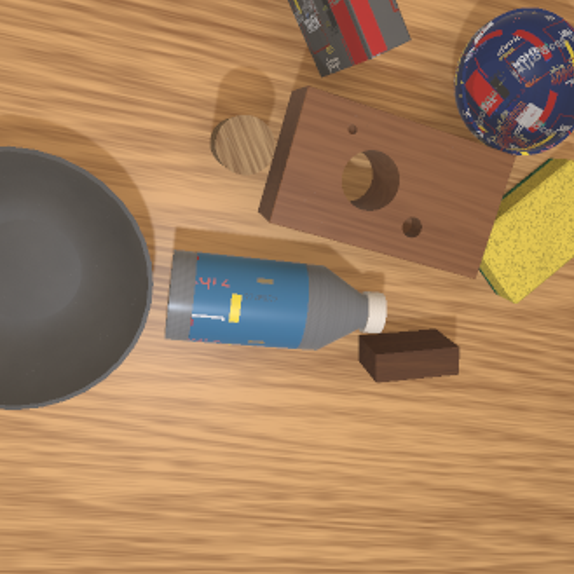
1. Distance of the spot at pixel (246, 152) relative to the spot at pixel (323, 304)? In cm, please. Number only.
11.3
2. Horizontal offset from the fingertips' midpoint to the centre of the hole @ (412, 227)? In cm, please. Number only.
13.1
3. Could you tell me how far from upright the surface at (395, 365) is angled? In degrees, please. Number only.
90
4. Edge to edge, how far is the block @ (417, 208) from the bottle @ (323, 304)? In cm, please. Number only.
2.2
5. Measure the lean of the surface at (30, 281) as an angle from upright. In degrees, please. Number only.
90
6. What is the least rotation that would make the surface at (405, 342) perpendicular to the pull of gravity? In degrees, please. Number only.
89
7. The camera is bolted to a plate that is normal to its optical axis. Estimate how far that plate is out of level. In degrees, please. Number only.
16
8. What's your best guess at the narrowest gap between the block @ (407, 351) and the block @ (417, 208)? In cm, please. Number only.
5.4
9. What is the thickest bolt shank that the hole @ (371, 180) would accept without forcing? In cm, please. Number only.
3.9
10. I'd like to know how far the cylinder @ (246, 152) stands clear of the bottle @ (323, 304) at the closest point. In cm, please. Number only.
5.8
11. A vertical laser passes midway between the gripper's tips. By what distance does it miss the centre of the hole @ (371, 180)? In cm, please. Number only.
10.6
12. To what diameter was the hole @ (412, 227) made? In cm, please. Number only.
1.4
